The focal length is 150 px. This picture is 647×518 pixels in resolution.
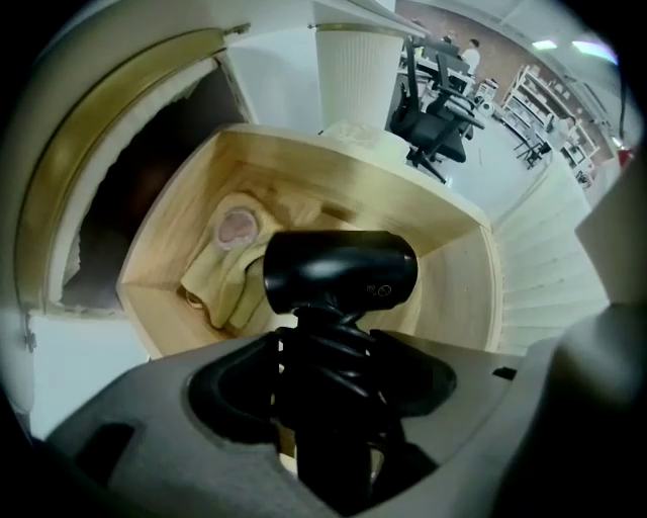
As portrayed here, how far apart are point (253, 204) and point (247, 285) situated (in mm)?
107

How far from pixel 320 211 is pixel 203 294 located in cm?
18.4

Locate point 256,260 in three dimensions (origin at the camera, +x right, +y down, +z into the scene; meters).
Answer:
(-0.080, 0.004, 0.175)

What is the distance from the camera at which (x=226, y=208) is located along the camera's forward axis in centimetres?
18.1

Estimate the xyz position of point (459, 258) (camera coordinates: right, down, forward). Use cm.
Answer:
(12.6, 0.1, 11.2)

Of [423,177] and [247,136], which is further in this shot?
[247,136]

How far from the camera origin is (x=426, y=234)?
134 mm

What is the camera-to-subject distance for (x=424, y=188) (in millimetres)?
93

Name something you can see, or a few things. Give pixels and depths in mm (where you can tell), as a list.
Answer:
- crumpled yellowish cloth [227,274]: 165 mm
- open wooden drawer [460,268]

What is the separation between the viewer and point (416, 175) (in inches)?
3.75

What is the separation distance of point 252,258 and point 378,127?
53.2 centimetres

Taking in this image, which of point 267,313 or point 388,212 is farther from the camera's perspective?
point 267,313

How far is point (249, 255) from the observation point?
17.2 centimetres

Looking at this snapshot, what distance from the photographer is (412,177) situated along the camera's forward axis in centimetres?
9.5

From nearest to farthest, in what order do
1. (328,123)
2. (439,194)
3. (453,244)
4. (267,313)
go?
(439,194), (453,244), (267,313), (328,123)

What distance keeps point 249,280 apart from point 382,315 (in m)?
0.163

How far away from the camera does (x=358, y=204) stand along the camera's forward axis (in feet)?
0.490

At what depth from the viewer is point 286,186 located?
7.07 inches
